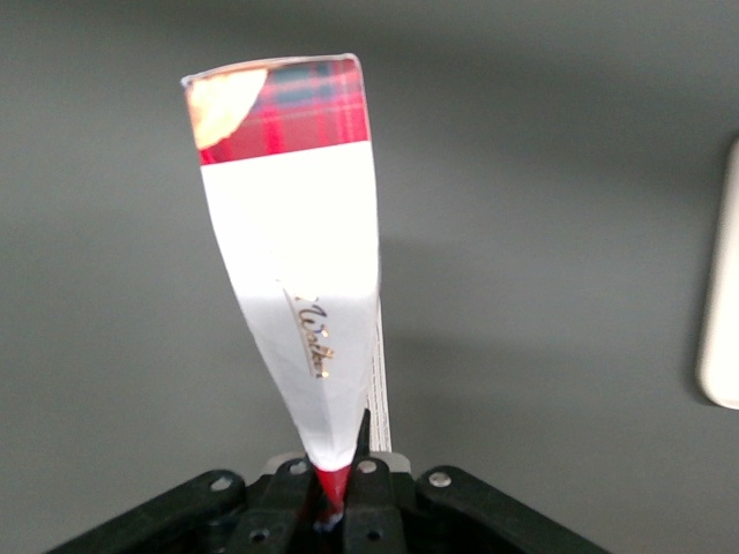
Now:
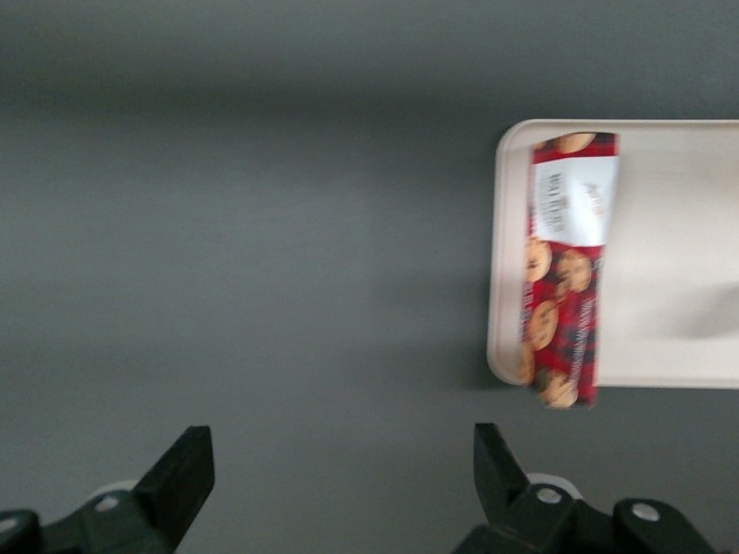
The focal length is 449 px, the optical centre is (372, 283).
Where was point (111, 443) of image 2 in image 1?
[246, 446]
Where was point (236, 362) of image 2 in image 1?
[423, 357]
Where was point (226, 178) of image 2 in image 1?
[450, 140]
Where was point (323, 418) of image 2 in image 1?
[513, 431]
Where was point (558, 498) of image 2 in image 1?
on the gripper
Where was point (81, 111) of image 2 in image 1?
[292, 38]
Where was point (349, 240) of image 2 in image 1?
[573, 229]
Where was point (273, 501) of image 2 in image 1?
hidden
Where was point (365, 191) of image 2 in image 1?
[598, 177]
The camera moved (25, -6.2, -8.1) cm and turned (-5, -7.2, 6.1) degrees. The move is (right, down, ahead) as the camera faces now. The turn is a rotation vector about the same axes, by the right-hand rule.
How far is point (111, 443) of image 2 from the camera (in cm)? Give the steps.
Same point in image 1: (246, 446)
Lens distortion: small
Corrected for the turn = (246, 446) rotated by (5, 7.2, -6.1) degrees = (323, 408)
Parallax in x = 323 - 111 = 212 px
Pixels from centre = 323 - 372 = -49 px
Depth = (focal length × move right - pixels from centre × move ahead) / parallax = (449 × 25 - (-49) × (-8.1)) / 212 = (11225 - 396.9) / 212 = 10828.1 / 212 = 51.1 cm
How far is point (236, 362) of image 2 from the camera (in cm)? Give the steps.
Same point in image 1: (423, 357)
Lens distortion: small
Corrected for the turn = (423, 357) rotated by (5, 7.2, -6.1) degrees = (486, 310)
Parallax in x = 486 - 236 = 250 px
Pixels from centre = 486 - 372 = 114 px
Depth = (focal length × move right - pixels from centre × move ahead) / parallax = (449 × 25 - 114 × (-8.1)) / 250 = (11225 - (-923.4)) / 250 = 12148.4 / 250 = 48.6 cm
